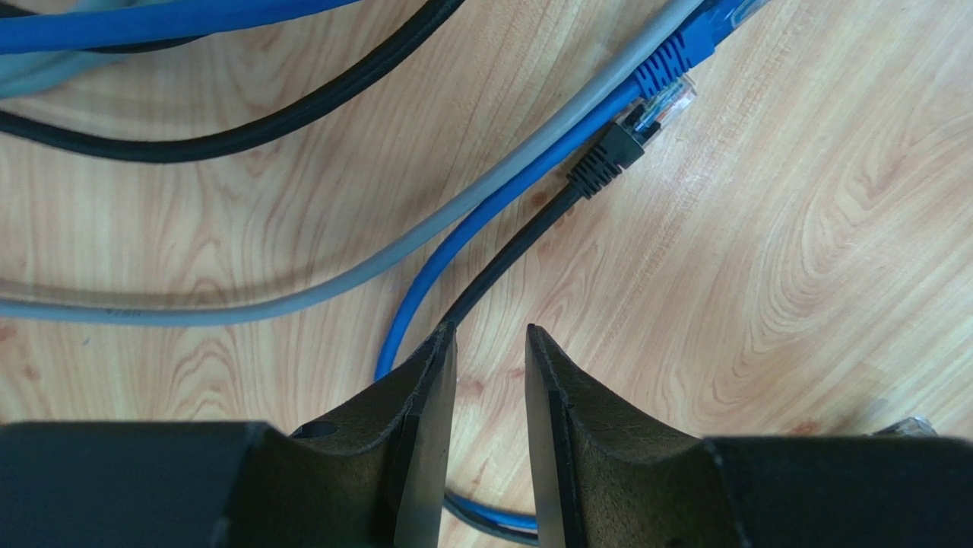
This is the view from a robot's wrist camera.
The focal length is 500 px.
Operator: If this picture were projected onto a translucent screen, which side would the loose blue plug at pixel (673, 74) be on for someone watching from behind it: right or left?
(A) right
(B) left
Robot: B
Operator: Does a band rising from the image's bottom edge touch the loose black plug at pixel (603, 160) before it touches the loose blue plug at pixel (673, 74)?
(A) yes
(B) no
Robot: A
